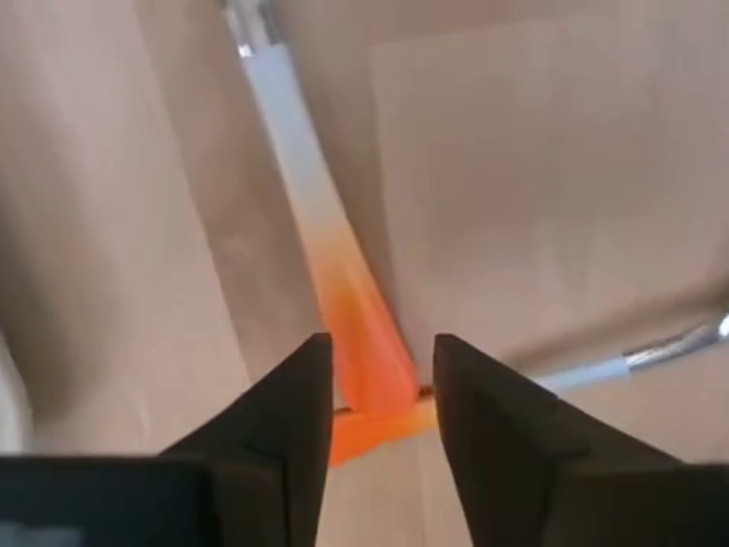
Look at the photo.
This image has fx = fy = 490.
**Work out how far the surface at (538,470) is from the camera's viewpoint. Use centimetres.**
6.6 cm

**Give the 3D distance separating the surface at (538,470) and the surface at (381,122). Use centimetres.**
7.4 cm

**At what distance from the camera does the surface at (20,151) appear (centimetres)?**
11.8 cm

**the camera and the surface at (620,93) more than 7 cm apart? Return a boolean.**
true

